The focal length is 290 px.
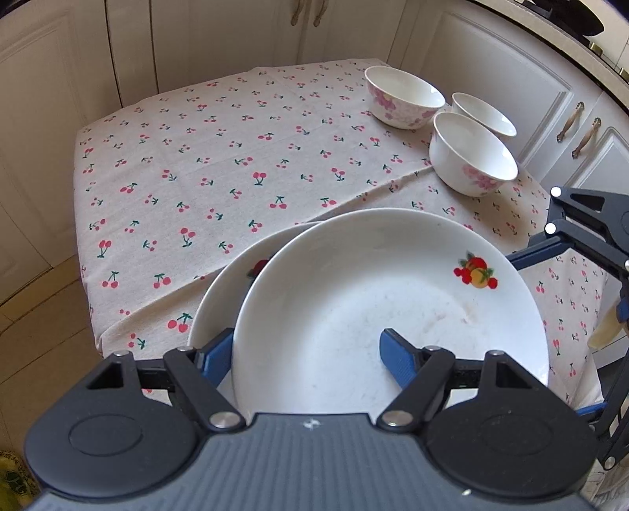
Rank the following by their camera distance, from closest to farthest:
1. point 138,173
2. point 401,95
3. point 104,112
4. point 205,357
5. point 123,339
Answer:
point 205,357 → point 123,339 → point 138,173 → point 401,95 → point 104,112

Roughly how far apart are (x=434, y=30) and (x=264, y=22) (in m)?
0.527

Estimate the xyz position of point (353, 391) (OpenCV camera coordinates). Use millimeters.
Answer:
(22, 67, 144)

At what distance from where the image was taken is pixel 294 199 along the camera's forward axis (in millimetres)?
252

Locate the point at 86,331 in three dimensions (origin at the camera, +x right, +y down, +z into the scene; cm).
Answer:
(-65.7, 19.7, 65.5)

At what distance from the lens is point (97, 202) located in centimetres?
22.0

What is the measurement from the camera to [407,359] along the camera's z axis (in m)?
0.114

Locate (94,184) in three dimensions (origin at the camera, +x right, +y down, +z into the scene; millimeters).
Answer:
(-220, -82, 229)

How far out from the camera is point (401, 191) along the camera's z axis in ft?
0.904

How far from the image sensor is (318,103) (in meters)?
0.346

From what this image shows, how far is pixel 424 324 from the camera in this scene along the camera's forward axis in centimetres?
16.9

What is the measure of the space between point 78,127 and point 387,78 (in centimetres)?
60.6

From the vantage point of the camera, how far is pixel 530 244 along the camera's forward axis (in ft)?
0.508

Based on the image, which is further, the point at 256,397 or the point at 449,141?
the point at 449,141

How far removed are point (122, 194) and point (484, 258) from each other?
0.989 feet

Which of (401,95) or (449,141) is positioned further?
(401,95)

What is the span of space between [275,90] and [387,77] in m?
0.160

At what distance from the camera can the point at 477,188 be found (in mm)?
266

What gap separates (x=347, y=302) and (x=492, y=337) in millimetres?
102

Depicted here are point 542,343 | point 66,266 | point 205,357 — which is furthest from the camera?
point 66,266

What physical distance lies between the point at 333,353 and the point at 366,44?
0.948m

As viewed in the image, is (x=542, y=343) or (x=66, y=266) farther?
(x=66, y=266)

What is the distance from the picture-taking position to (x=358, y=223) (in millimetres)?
170
